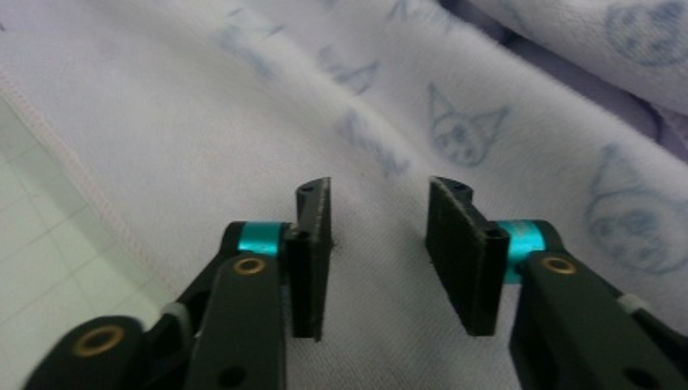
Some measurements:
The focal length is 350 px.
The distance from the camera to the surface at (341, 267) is 9.4 cm.
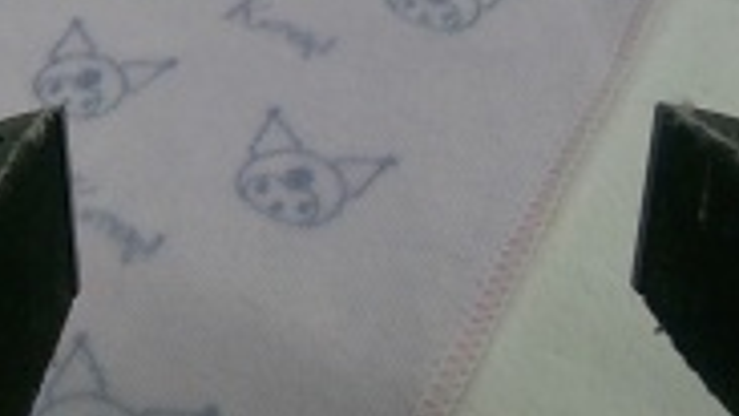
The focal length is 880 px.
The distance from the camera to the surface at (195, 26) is 19.6 cm.
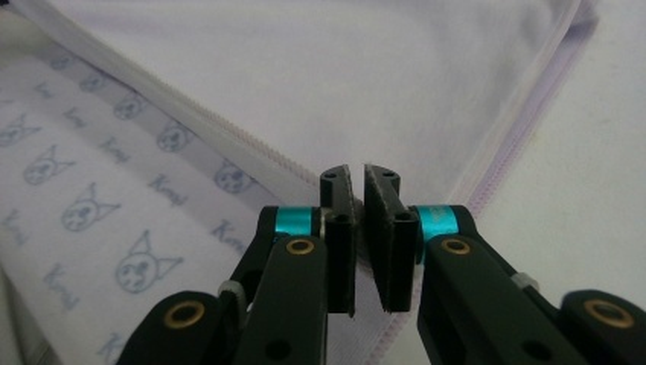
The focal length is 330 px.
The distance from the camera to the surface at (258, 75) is 21.2 cm.
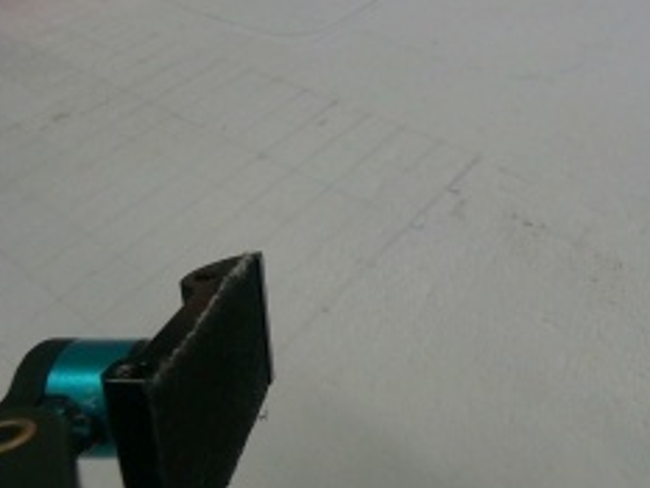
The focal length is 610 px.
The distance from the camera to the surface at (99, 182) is 26.5 cm.
